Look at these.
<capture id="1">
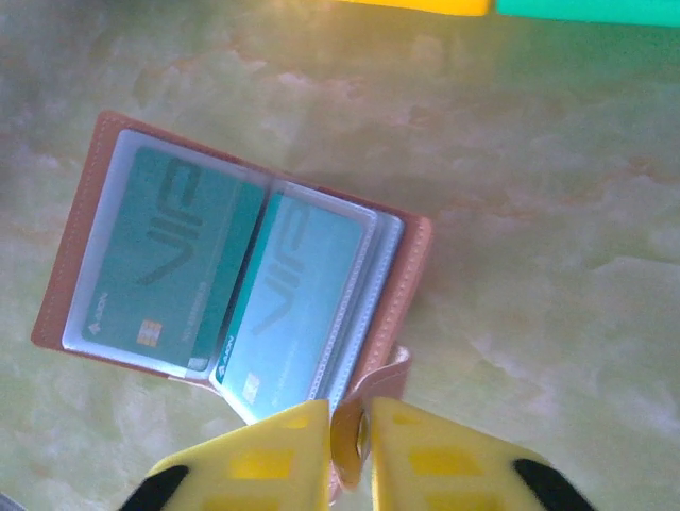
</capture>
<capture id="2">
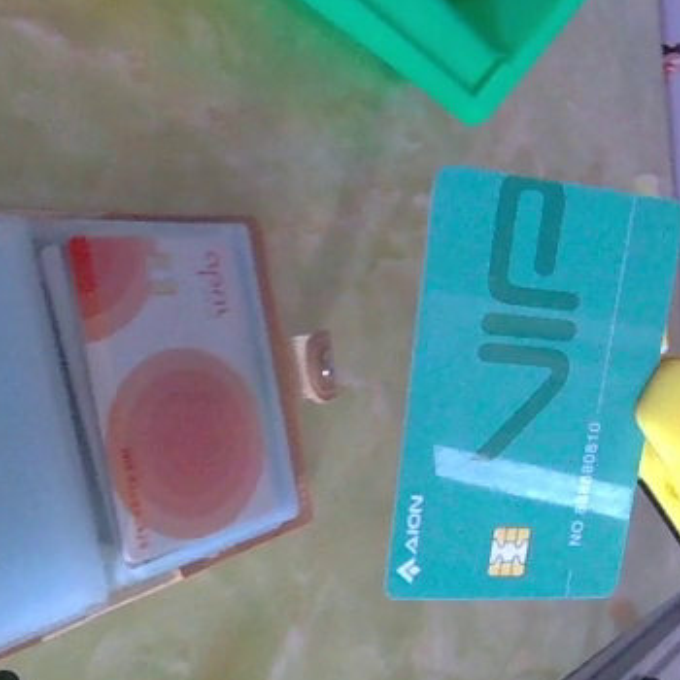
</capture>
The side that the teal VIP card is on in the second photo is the right.
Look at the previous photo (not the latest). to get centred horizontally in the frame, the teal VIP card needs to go right.
